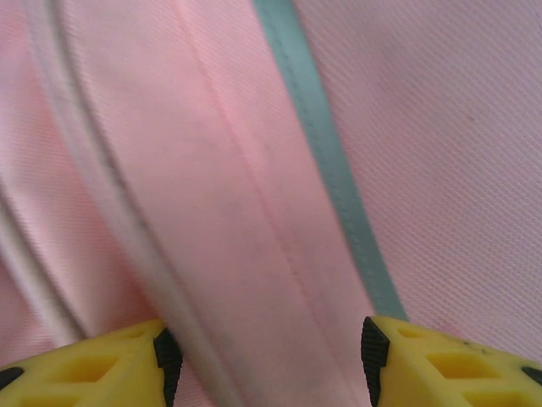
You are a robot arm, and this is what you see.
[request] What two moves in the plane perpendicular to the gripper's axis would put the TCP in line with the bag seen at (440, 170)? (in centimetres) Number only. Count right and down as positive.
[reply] +5, -4
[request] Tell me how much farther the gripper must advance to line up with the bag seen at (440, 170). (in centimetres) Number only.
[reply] 3
